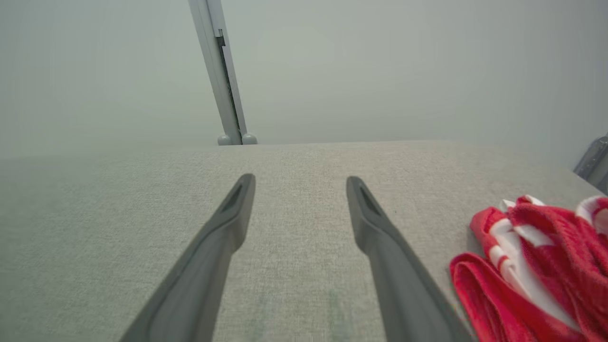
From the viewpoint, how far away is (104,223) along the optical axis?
0.734ft

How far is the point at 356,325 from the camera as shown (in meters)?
0.14

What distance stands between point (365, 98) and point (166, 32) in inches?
18.89

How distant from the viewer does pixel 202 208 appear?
23.5cm

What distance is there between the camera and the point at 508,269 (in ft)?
0.46

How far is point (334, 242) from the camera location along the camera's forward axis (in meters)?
0.19

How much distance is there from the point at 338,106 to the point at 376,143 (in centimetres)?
24.8

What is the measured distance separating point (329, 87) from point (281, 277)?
19.06 inches

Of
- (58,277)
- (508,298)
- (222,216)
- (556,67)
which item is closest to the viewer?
(222,216)

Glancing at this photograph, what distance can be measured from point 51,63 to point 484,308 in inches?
36.33

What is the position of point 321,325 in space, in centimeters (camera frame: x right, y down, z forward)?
(1.2, 9.9, 14.3)

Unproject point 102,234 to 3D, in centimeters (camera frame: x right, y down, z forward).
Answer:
(-18.6, 6.3, 21.2)

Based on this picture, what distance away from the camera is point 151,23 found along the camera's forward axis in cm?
50.2

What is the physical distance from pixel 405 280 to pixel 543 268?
0.14 metres

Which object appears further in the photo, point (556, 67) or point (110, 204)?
point (556, 67)

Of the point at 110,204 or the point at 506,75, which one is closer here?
the point at 110,204

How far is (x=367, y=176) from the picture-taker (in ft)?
0.88

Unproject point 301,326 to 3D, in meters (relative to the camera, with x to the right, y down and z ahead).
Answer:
(0.000, 0.100, 0.144)

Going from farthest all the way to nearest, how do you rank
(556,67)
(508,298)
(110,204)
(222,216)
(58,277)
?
(556,67) > (110,204) > (58,277) > (508,298) > (222,216)

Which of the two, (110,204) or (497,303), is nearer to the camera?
(497,303)

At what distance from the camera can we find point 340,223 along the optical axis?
21.0cm

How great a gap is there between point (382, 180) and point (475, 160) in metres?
0.14

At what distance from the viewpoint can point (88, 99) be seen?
1.991ft
